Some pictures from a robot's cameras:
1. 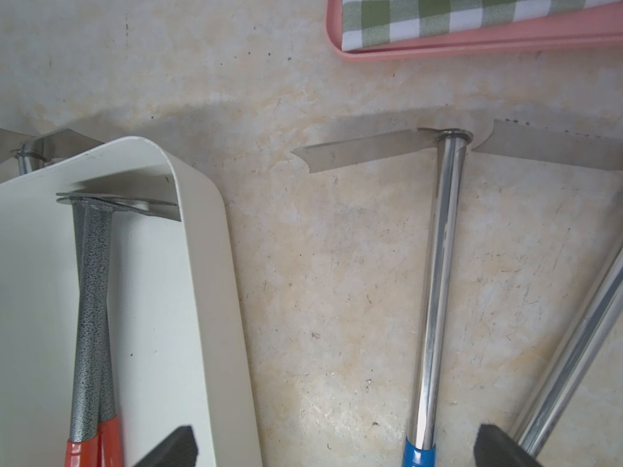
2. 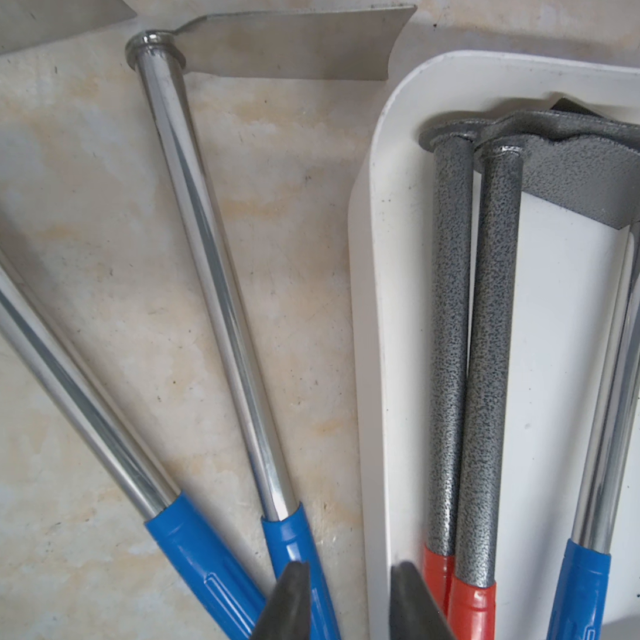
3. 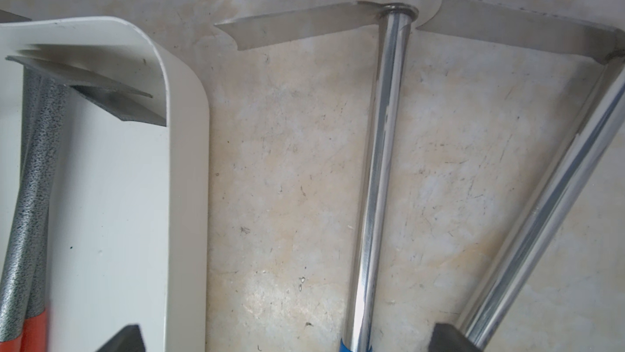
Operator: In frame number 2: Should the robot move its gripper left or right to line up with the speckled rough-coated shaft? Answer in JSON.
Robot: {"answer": "right"}
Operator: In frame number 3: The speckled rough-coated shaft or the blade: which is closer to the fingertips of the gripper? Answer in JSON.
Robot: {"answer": "blade"}
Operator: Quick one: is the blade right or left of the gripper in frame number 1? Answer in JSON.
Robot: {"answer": "right"}
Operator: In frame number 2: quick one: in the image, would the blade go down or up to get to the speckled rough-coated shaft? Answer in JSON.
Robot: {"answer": "down"}
